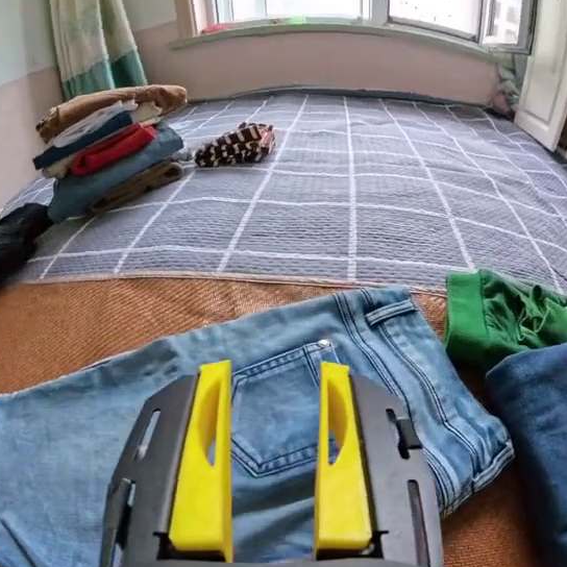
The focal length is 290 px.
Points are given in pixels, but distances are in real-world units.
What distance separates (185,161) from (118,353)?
857 millimetres

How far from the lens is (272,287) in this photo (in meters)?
0.608

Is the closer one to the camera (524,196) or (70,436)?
(70,436)

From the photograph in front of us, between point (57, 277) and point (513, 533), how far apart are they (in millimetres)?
1140

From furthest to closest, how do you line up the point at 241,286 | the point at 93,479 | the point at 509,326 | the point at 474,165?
the point at 474,165, the point at 241,286, the point at 509,326, the point at 93,479

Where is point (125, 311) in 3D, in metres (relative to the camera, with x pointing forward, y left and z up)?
(0.589, 0.340, -0.043)

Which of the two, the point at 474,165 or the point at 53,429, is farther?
the point at 474,165

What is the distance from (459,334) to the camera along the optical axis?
41.7 cm

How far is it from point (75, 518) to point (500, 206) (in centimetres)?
135.7

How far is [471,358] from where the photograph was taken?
0.407 meters

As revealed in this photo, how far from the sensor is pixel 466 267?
0.627m

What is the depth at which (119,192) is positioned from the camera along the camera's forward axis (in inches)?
38.02

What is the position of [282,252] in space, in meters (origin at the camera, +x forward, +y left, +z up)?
(0.693, 0.001, 0.072)

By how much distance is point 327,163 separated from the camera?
1100 mm

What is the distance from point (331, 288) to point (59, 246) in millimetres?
879

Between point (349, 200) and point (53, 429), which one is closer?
point (53, 429)

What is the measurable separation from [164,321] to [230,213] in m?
0.403

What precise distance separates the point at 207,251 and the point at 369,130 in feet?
3.845

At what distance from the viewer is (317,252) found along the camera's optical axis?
0.686m

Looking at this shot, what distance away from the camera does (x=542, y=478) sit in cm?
22.8

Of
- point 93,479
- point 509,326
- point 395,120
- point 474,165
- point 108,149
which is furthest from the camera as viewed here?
point 395,120

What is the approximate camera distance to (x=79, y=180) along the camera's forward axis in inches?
33.46

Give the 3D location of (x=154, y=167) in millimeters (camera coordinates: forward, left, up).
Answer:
(1010, 454, 442)
